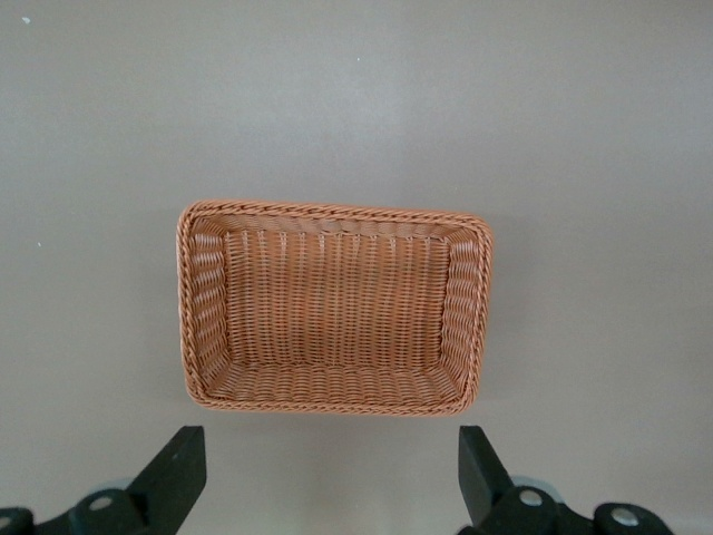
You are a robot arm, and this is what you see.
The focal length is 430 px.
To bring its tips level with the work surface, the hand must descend 376 mm.
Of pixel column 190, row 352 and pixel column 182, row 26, pixel column 190, row 352 is higher.
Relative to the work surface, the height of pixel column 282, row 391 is 41 mm.
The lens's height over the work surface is 523 mm.
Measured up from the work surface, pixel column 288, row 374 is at 18 mm.
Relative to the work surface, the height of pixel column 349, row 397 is 46 mm.
